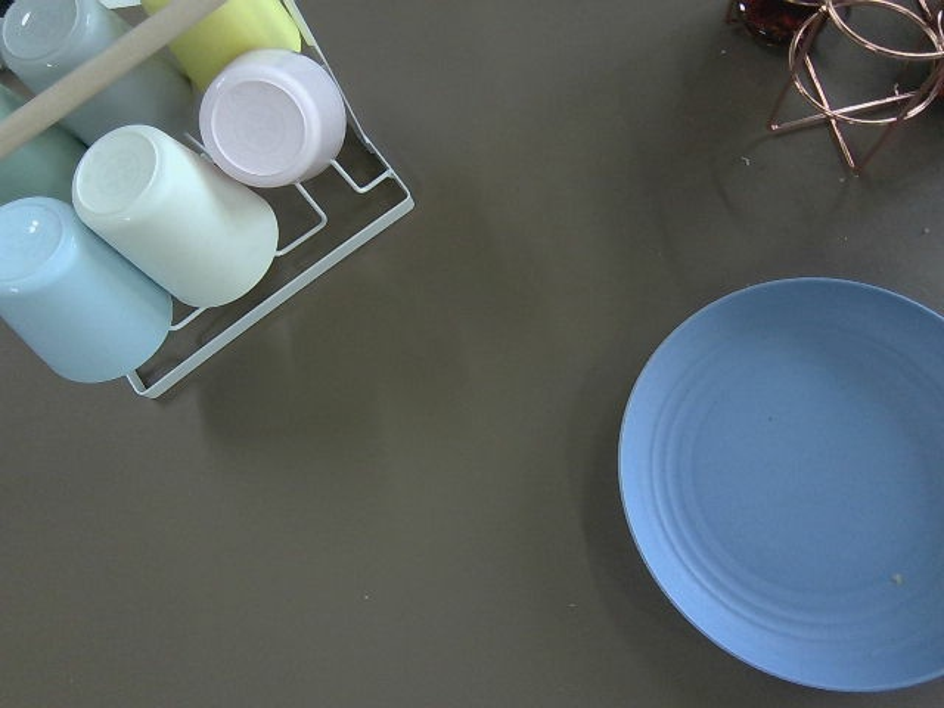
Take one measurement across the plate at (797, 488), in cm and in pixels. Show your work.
Real span ≈ 22.1 cm
Opposite edges: (781, 280), (781, 677)
Apparent span = 677 - 280 = 397 px
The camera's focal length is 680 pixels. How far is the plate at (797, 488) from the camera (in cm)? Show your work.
Depth = focal length * real span / apparent span = 680 * 22.1 / 397 = 37.9 cm
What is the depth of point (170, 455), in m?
0.46
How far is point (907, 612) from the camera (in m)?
0.37
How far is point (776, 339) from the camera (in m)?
0.42
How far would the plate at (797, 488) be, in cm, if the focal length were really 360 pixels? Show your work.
Depth = focal length * real span / apparent span = 360 * 22.1 / 397 = 20.0 cm
